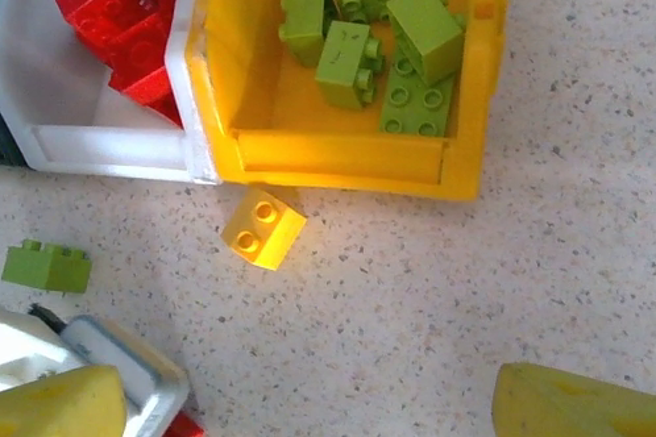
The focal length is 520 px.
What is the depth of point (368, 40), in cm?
24.1
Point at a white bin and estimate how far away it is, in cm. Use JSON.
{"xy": [100, 149], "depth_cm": 26.7}
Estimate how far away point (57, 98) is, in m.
0.292
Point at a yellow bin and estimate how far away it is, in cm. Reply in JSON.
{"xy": [337, 162], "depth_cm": 22.6}
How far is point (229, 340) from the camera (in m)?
0.263
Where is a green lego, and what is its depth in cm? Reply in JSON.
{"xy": [48, 265], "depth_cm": 27.0}
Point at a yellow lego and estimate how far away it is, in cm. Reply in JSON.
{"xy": [264, 228], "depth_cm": 23.9}
